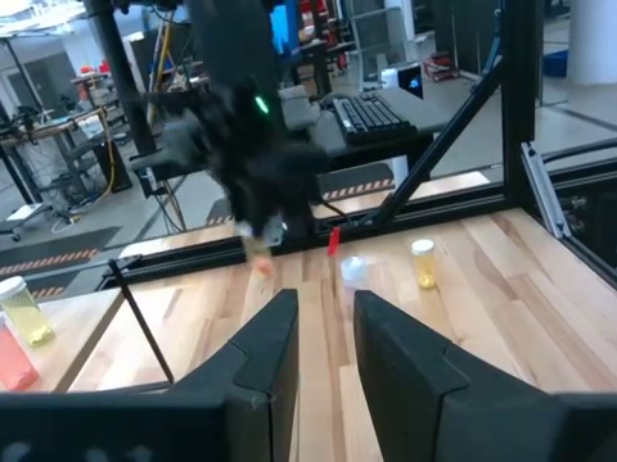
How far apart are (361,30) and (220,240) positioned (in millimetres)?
3550

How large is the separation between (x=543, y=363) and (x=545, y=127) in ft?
11.116

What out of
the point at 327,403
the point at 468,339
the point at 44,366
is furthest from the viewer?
the point at 468,339

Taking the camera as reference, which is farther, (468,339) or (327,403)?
(468,339)

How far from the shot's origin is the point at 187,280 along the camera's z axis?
2.326ft

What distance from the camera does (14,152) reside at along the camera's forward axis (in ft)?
12.841

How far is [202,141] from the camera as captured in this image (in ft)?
1.210

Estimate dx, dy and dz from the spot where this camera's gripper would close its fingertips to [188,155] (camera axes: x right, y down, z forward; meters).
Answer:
(-0.114, -0.088, 0.262)

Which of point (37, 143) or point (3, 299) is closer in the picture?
point (3, 299)

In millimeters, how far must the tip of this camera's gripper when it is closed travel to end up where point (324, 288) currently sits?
496

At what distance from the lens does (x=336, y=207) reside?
2.615ft

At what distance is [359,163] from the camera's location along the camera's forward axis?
972 millimetres

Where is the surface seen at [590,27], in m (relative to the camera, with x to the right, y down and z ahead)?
(2.340, -1.693, 3.552)

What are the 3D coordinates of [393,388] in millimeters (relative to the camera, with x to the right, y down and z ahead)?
(15, 28, 75)

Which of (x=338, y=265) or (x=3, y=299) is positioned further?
(x=338, y=265)

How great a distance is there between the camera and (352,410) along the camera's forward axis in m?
0.410

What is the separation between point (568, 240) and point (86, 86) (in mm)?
5030

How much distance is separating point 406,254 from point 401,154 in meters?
0.399

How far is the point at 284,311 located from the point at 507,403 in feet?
0.175

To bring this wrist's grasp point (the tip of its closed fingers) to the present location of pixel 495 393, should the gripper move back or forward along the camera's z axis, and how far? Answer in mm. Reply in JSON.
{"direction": "back", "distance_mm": 51}

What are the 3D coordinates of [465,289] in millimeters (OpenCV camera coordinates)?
(198, 74, 532)

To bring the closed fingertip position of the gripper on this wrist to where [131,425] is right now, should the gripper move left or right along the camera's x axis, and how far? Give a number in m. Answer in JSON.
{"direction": "left", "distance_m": 0.020}

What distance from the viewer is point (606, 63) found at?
364.3cm

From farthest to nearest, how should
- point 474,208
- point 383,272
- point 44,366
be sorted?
point 474,208 → point 383,272 → point 44,366

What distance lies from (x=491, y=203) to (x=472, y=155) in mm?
2408

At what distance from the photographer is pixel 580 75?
3766 millimetres

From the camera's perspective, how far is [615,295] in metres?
0.468
